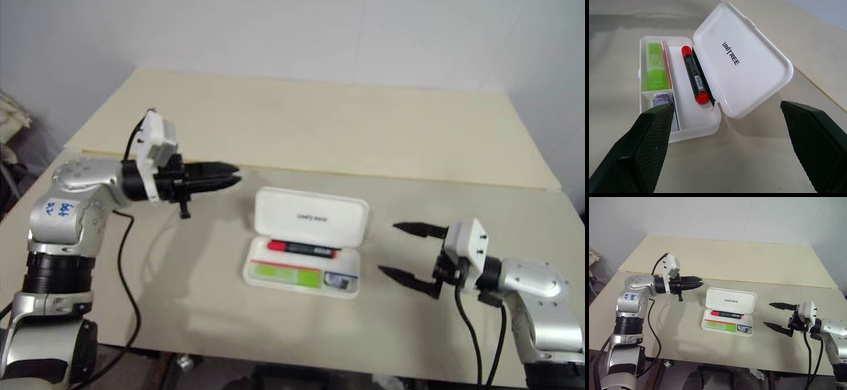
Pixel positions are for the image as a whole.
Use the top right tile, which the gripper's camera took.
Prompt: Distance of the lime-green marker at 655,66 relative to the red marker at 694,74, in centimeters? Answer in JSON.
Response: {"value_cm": 5.5}

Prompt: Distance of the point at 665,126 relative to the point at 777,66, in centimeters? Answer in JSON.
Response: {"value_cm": 11.6}

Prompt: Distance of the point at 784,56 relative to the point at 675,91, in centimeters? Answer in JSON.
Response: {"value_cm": 13.5}

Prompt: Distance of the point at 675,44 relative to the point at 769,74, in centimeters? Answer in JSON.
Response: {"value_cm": 18.6}

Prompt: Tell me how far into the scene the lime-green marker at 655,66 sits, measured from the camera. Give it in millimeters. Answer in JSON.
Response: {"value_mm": 213}

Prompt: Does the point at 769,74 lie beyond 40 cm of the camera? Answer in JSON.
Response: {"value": false}

